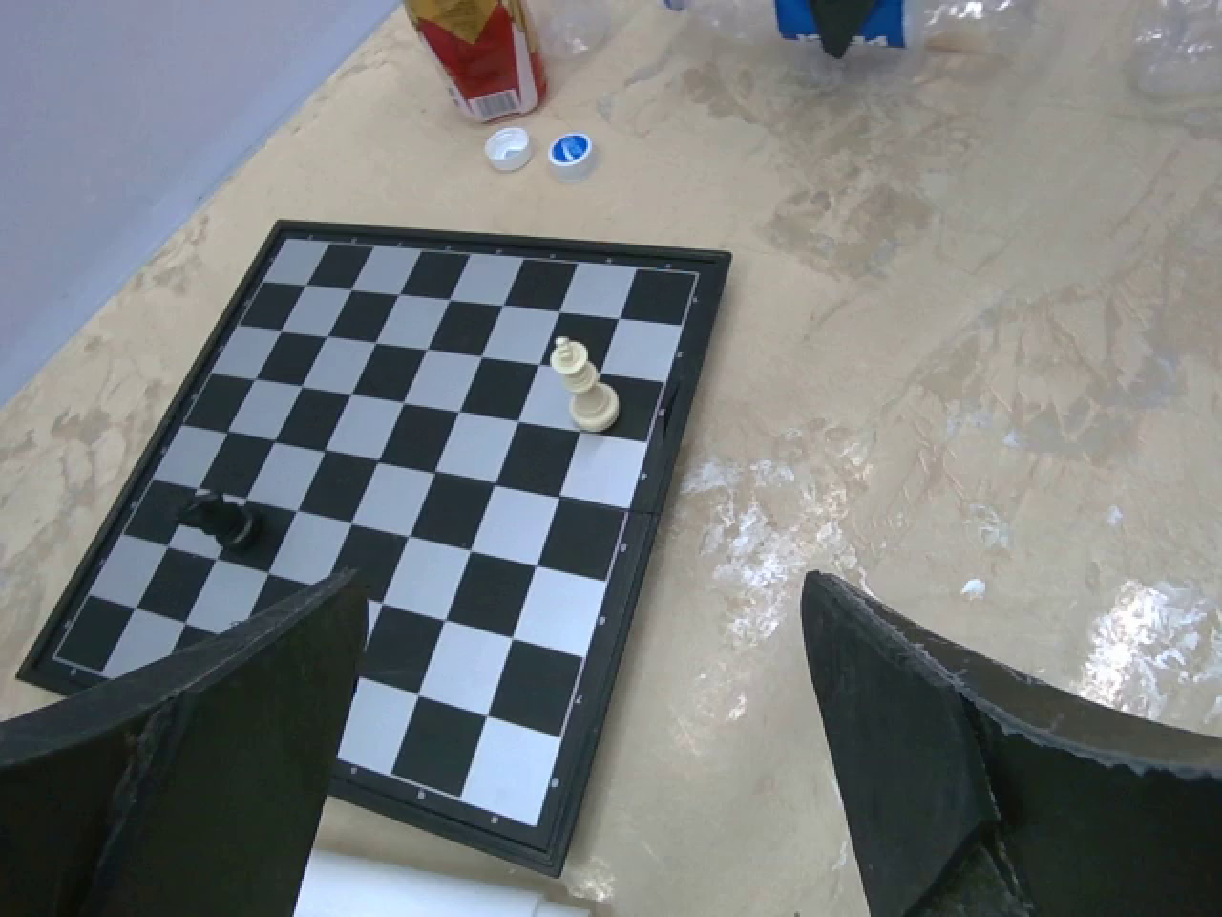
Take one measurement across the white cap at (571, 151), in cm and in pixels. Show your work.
Real size ≈ 3.1 cm
Endpoints: (571, 134), (571, 182)
Apparent size = 182 - 134 = 48 px
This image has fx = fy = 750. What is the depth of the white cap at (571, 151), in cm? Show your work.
Depth = focal length × real size / apparent size = 750 × 3.1 / 48 = 48.4 cm
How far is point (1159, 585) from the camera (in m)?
0.31
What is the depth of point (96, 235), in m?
0.55
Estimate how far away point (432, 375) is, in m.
0.41
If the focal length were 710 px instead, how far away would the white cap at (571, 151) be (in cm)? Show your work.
Depth = focal length × real size / apparent size = 710 × 3.1 / 48 = 45.9 cm
